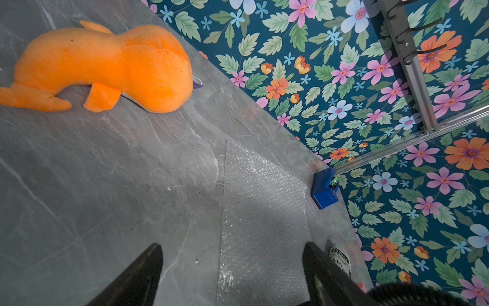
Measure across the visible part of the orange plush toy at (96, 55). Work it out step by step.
Actual span ≈ 12.1 cm
Edge pixels: (96, 112), (97, 23)
Span in pixels = √((97 - 96)² + (112 - 23)²) = 89 px
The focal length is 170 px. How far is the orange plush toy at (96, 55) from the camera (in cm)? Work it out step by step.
Distance = focal length × actual span / span in pixels = 170 × 12.1 / 89 = 23.1 cm
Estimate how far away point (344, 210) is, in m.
0.749
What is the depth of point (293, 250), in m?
0.389
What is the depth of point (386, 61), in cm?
51.7
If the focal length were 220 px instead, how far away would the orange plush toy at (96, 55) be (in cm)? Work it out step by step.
Distance = focal length × actual span / span in pixels = 220 × 12.1 / 89 = 29.9 cm
